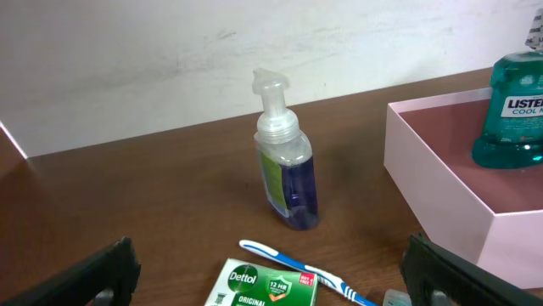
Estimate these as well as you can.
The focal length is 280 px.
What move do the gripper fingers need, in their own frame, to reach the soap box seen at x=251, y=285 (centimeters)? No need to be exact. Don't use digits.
left by two centimetres, down by thirteen centimetres, forward by nine centimetres
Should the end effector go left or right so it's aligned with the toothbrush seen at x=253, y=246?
left
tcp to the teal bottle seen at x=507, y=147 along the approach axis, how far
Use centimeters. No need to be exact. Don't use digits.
twenty-two centimetres
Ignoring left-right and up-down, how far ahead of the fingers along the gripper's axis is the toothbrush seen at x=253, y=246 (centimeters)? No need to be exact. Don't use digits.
fifteen centimetres
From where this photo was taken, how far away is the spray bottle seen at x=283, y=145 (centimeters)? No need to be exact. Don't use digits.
twenty-six centimetres
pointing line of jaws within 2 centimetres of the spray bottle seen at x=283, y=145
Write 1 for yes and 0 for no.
0
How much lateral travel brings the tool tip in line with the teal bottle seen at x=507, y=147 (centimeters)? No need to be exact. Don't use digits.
right by twenty-eight centimetres
